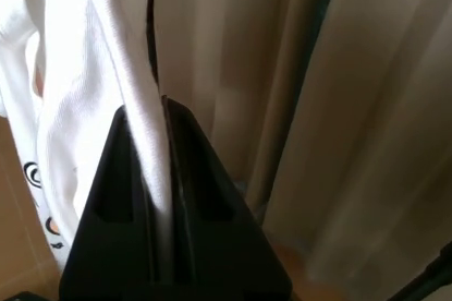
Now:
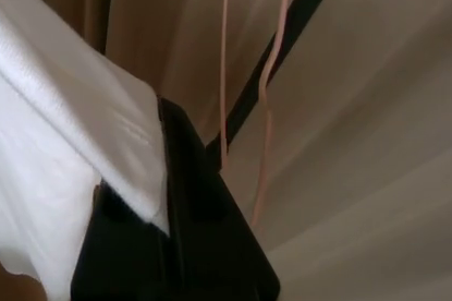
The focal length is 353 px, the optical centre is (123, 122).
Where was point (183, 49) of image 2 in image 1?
[403, 116]
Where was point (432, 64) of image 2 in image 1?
out of view
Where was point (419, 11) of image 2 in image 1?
out of view
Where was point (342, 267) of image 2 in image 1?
out of view
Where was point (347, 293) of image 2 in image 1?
out of view
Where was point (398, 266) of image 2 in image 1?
out of view
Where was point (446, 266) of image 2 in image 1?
out of view
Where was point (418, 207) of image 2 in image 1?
out of view
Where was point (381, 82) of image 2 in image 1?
out of view
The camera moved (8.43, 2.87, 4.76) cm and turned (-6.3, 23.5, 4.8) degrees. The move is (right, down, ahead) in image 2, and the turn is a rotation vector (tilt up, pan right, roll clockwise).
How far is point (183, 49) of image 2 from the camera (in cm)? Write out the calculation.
In image 1: (403, 116)
Lens distortion: too large to triangulate
Estimated depth ~ 69.1 cm
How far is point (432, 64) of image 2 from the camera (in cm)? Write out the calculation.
In image 1: out of view, so can't triangulate
Estimated depth ~ 44.1 cm
